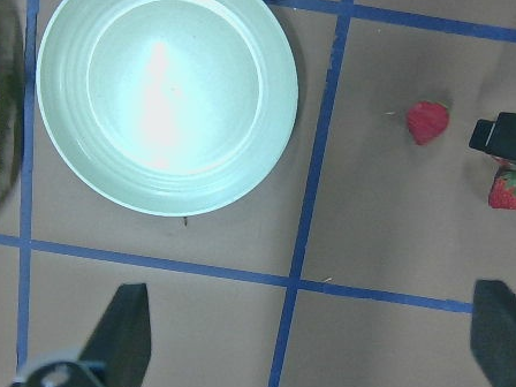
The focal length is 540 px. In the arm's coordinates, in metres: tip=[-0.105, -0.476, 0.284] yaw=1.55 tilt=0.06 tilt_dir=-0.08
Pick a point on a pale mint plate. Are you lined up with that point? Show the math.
Pale mint plate: pixel (167, 77)
Where the gripper would land: (294, 122)
Gap right in the picture: about -0.098 m
Gap up in the picture: about 0.034 m
Picture right, in the arm's axes = (cos(yaw), sin(yaw)) = (cos(1.55), sin(1.55)) = (0.021, 1.000)
Picture up, in the arm's axes = (-sin(yaw), cos(yaw)) = (-1.000, 0.021)
Move = gap right * picture right + gap up * picture up = -0.098 * (0.021, 1.000) + 0.034 * (-1.000, 0.021) = (-0.036, -0.097) m
New position = tip + move = (-0.105, -0.476) + (-0.036, -0.097) = (-0.141, -0.573) m
Length of the move = sqrt((-0.036)^2 + (-0.097)^2) = 0.103 m
Lined up (within 0.02 m)? 0.103 >= 0.02, so no
